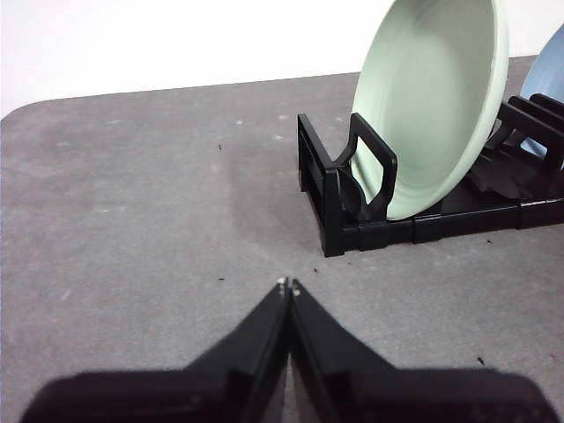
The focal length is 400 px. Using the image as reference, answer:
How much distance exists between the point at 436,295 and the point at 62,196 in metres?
0.374

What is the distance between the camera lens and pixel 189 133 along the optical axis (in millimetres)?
546

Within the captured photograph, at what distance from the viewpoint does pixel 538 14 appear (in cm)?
75.8

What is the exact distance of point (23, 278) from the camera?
0.316m

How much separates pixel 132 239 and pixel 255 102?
357mm

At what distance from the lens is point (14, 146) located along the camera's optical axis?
532mm

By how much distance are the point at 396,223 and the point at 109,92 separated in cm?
60.9

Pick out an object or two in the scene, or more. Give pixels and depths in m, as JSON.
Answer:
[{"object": "blue plate", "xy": [545, 65], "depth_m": 0.422}, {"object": "green plate", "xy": [433, 96], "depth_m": 0.329}]

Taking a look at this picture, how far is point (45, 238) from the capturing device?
35.9cm

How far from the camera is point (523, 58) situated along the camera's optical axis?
0.775 m

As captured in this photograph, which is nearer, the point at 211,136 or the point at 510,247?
the point at 510,247

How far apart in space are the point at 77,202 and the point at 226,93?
1.161 feet

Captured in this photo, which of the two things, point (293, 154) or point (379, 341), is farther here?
point (293, 154)

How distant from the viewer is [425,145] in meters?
0.330

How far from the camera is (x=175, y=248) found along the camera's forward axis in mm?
339

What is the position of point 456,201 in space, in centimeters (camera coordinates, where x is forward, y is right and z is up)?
(37.0, 15.5, 1.0)

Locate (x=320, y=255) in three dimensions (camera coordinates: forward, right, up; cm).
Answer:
(32.4, 2.6, -3.5)
